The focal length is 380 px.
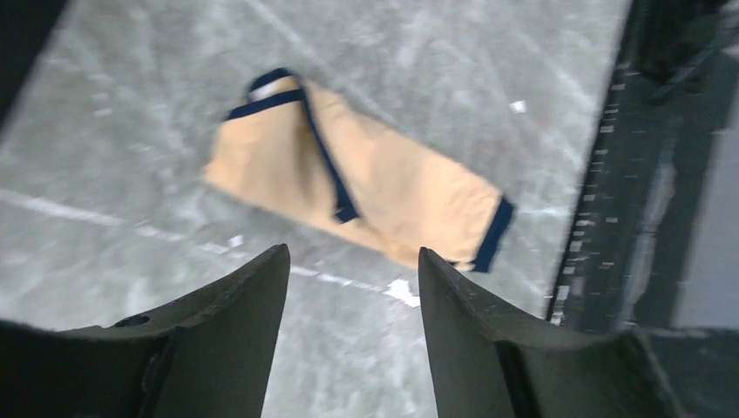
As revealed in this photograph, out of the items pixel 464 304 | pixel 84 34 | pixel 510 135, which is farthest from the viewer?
pixel 510 135

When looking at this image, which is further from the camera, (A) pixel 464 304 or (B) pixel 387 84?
(B) pixel 387 84

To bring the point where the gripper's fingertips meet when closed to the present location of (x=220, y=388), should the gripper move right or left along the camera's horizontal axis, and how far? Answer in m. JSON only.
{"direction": "left", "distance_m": 0.026}

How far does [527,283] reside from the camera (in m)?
0.311

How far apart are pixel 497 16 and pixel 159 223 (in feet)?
0.983

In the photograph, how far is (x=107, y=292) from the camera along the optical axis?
251 millimetres

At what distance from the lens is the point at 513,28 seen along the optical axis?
303 millimetres

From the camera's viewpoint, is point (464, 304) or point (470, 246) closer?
point (464, 304)

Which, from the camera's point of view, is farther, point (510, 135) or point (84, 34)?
point (510, 135)

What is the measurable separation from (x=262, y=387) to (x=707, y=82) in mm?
434

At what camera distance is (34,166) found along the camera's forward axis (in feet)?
0.792

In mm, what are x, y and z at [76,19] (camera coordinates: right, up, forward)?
(-192, 126, 244)

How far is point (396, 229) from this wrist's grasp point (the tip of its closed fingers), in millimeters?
122

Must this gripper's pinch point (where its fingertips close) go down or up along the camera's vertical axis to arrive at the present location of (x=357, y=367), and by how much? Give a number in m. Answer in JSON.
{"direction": "down", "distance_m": 0.101}

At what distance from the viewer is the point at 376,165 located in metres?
0.264

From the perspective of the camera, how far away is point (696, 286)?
338 millimetres

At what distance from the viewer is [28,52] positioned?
0.230 meters

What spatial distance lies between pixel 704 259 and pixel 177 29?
47.7 cm

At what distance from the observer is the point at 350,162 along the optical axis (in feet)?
0.854

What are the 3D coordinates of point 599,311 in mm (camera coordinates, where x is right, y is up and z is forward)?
(199, -86, 322)

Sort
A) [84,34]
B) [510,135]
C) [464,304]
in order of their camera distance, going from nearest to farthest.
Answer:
[464,304] → [84,34] → [510,135]

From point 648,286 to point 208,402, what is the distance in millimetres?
376

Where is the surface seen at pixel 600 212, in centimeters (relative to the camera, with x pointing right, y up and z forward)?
(20.0, -0.1, 32.1)

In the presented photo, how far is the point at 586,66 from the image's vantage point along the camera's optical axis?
0.317 m

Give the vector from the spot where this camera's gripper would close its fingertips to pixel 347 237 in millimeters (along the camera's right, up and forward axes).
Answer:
(-9, -1, 120)

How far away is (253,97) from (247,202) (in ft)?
0.240

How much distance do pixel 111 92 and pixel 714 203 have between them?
501 mm
